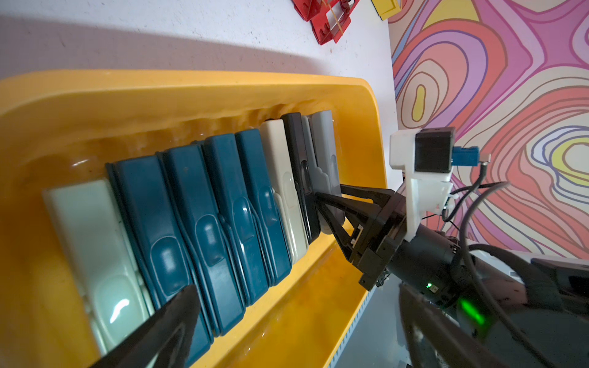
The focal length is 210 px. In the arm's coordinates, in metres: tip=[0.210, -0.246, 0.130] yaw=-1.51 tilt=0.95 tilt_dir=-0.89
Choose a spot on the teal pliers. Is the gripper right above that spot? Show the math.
Teal pliers: pixel (204, 207)
Where the gripper would land: (210, 257)
Error right in the picture ≈ -0.005 m
Error up in the picture ≈ 0.034 m
Picture right, in the arm's axes = (cos(yaw), sin(yaw)) = (cos(-1.51), sin(-1.51)) = (0.061, -0.998)
Picture up, in the arm's axes = (-sin(yaw), cos(yaw)) = (0.998, 0.061)
Move = error right · picture right + error up · picture up = -0.005 · (0.061, -0.998) + 0.034 · (0.998, 0.061) = (0.034, 0.007) m
Target = tip + move = (0.210, -0.246) + (0.034, 0.007) = (0.244, -0.239) m
Distance to move = √(0.034² + 0.007²) = 0.035 m
Lined up (within 0.02 m)? 0.035 ≥ 0.02, so no
